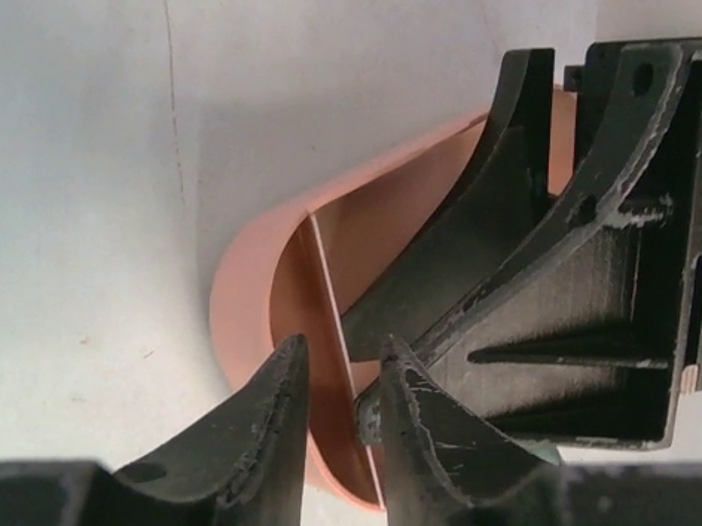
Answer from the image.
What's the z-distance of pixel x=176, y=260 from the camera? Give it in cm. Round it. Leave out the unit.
20
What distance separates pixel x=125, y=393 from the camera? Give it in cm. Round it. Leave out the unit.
19
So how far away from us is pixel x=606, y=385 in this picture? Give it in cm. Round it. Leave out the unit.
17
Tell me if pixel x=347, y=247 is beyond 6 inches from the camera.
yes
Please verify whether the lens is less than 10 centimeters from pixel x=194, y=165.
no
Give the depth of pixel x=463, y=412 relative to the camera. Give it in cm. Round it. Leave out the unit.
10
